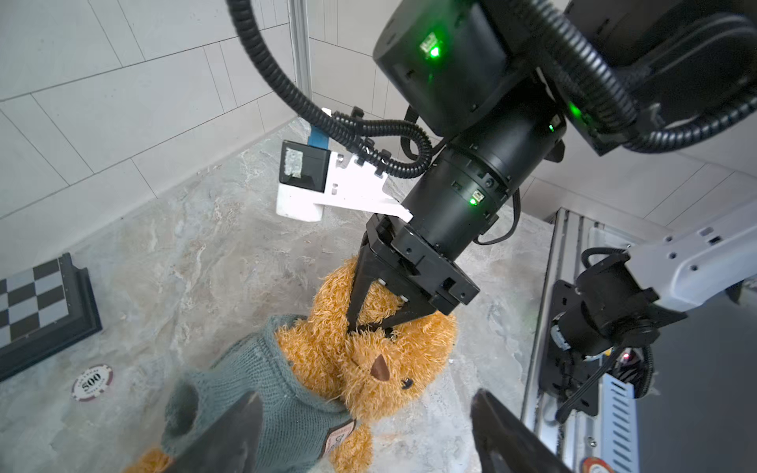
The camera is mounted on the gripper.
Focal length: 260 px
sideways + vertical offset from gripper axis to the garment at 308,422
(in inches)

1 left; 4 down

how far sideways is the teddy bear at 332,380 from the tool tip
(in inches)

1 left

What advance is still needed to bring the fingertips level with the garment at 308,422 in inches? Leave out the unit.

2

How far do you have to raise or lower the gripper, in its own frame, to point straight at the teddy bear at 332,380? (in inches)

3 down

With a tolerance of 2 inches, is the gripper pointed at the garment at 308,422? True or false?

False

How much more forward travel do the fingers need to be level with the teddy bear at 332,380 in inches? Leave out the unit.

3

